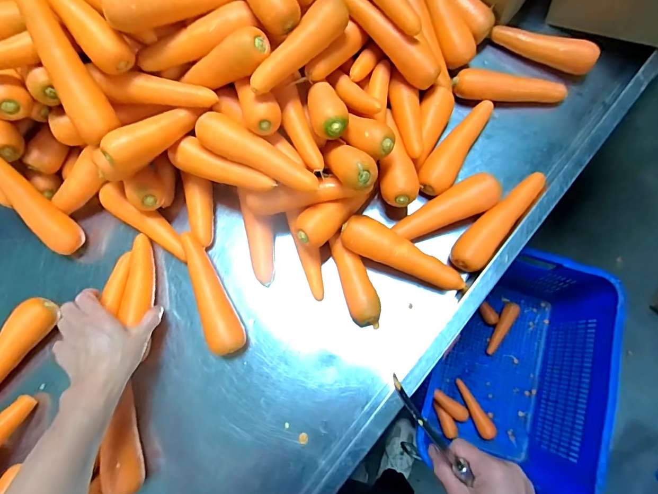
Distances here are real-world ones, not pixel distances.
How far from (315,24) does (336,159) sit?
163 mm

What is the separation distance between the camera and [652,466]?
1.082 meters

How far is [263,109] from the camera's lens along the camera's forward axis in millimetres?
430

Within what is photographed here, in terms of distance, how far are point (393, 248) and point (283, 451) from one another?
0.290 m

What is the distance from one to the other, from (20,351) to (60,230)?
0.170 metres

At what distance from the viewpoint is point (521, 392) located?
1177 mm

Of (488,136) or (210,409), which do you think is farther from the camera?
(488,136)

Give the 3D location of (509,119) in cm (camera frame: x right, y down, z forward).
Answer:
(28.5, -20.1, 58.1)

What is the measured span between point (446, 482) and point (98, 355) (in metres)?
0.399

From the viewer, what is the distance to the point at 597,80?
1.920ft

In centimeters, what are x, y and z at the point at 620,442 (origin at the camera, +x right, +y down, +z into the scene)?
(89.9, 60.3, 113.7)

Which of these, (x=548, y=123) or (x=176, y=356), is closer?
(x=176, y=356)

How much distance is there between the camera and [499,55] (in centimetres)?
60.6

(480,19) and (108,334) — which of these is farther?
(480,19)

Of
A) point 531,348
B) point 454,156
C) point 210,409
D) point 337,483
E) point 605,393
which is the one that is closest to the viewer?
point 337,483

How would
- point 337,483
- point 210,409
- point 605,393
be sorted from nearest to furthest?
point 337,483 → point 210,409 → point 605,393

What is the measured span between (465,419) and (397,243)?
2.946 ft

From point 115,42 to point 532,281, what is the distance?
1194 mm

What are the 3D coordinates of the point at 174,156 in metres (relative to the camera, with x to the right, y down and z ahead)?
(-0.208, -0.122, 0.496)

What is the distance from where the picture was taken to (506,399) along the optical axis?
117.5 centimetres

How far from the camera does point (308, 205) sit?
0.478 m

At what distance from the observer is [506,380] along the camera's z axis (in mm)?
1187

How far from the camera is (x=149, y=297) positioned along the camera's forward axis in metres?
0.504
